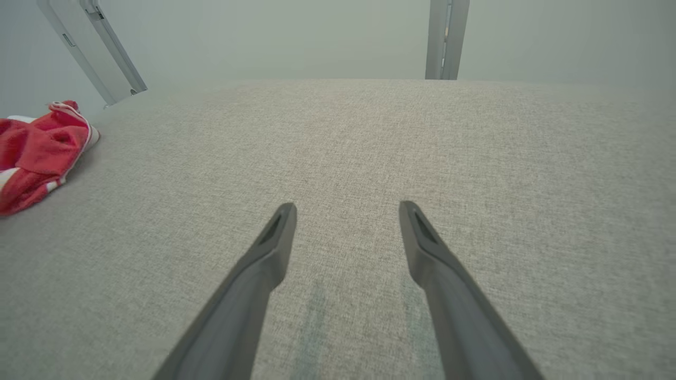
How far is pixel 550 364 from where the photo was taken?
0.104 meters

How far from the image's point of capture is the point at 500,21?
1.677ft

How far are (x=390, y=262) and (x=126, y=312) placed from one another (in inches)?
6.31

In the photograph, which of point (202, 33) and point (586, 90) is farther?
point (202, 33)

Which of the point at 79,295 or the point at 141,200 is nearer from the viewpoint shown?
the point at 79,295

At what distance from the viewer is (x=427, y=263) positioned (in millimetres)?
81

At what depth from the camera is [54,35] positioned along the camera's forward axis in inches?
27.17

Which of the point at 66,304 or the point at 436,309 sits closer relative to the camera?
the point at 436,309

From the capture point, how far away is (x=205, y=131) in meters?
0.293

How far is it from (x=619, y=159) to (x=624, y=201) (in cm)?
4.7

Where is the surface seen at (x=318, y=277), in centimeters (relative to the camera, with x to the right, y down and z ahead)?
(-1.1, 5.0, 14.6)

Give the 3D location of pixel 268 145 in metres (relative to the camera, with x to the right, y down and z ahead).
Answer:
(-0.066, -0.042, 0.249)

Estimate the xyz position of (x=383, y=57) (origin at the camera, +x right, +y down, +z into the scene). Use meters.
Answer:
(0.110, -0.318, 0.625)

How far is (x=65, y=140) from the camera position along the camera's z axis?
278 millimetres

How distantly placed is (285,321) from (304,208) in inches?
2.91

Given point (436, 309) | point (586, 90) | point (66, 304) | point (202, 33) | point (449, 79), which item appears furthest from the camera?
point (202, 33)

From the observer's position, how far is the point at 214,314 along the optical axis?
0.064 metres

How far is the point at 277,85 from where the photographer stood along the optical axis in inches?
15.34

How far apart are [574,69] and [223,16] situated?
83.7cm

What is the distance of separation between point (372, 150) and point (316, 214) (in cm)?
7.8

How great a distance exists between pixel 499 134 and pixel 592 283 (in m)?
0.129

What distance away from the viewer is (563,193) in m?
0.161

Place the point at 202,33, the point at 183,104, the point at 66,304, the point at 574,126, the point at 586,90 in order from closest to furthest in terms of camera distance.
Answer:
the point at 66,304 → the point at 574,126 → the point at 586,90 → the point at 183,104 → the point at 202,33
